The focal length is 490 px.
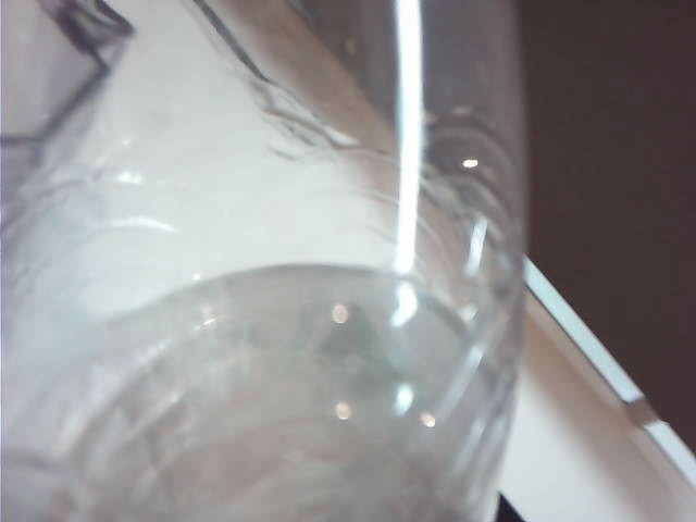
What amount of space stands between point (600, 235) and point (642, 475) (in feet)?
0.594

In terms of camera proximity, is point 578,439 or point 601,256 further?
point 601,256

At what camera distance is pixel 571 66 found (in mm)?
359

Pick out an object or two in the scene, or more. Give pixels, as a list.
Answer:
- bottle (273, 359)

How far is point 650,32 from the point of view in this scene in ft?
1.067

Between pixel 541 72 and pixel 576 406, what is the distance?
25.0 centimetres

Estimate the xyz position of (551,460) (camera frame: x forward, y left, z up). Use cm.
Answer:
(30.8, -12.3, -12.5)

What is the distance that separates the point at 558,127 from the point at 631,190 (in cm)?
7.0

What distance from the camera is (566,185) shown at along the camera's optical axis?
38.5 centimetres

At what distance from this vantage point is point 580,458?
1.078ft

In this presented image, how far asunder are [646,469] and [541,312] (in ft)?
0.454

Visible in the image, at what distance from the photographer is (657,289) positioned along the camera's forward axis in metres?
0.368

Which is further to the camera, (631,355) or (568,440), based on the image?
(631,355)

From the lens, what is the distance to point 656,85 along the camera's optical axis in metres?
0.332

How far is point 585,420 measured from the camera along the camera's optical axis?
0.362 m

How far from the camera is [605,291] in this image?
15.38 inches

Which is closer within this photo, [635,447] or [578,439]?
[578,439]

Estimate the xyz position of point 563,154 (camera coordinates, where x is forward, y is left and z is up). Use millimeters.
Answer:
(380, -160, 80)
